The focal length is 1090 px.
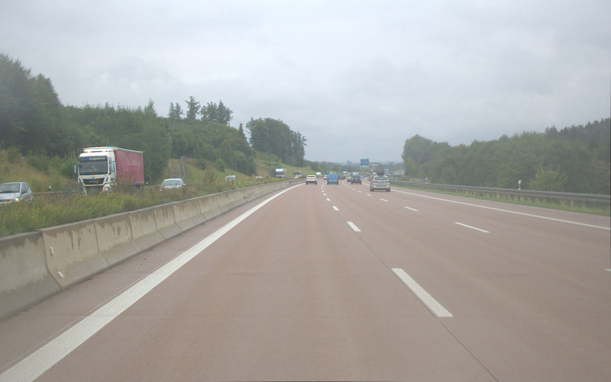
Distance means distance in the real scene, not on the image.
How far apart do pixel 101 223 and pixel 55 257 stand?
126 inches

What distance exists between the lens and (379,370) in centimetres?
849

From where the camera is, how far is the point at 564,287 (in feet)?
48.8

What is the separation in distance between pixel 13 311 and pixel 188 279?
15.6 feet

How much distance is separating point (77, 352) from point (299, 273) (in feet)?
25.2

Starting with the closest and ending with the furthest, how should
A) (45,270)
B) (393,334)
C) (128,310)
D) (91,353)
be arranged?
(91,353) → (393,334) → (128,310) → (45,270)

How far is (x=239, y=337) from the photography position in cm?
1015

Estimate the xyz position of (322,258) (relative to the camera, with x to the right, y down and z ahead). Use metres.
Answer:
(0.34, 1.28, 19.52)

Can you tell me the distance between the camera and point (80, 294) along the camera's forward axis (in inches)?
540

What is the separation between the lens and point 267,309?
489 inches

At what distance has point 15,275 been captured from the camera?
1194 centimetres

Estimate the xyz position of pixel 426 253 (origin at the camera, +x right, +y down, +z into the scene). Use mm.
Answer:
(2368, 1271, 21009)

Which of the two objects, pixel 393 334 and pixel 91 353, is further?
pixel 393 334

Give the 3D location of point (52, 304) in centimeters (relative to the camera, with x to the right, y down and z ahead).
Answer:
(-290, 135, 1261)

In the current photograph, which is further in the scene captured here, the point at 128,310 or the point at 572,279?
the point at 572,279

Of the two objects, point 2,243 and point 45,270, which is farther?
point 45,270

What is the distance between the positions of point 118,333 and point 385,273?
23.3 feet

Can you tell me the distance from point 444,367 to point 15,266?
17.9ft

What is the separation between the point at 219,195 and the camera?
3878 centimetres

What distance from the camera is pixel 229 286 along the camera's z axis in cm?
1472

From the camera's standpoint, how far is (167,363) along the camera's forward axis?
28.9 feet

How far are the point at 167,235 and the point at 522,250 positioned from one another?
7561mm

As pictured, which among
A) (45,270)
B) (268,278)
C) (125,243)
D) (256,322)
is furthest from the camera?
(125,243)
